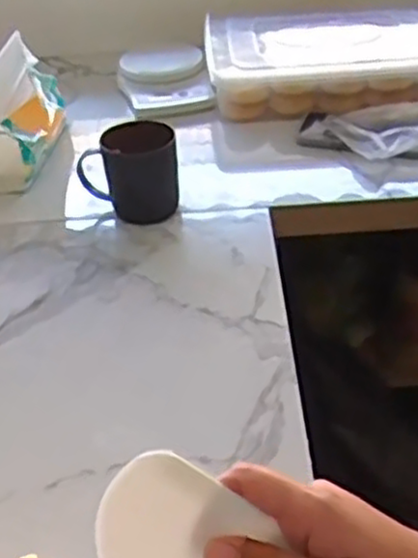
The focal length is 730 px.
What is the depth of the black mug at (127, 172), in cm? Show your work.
Edges: (133, 120), (132, 224)
Actual span ≈ 12.3 cm
Span in the image = √((133 − 132)² + (224 − 120)²) = 104 px
Distance = focal length × actual span / span in the image = 730 × 12.3 / 104 = 86.3 cm
